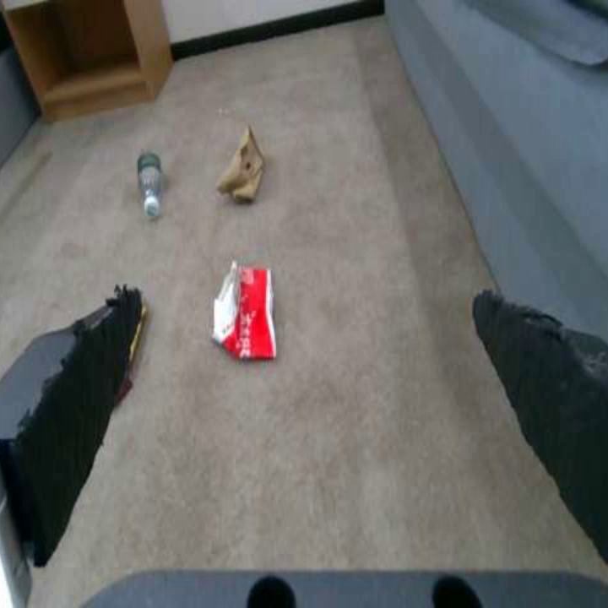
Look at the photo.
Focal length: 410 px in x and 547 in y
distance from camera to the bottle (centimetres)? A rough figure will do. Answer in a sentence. That's 95 cm.
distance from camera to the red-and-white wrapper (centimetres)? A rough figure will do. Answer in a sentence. That's 67 cm.
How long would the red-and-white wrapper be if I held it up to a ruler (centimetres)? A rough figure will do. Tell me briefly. 16 cm, roughly.
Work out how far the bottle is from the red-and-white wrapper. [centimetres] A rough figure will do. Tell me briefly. 43 cm
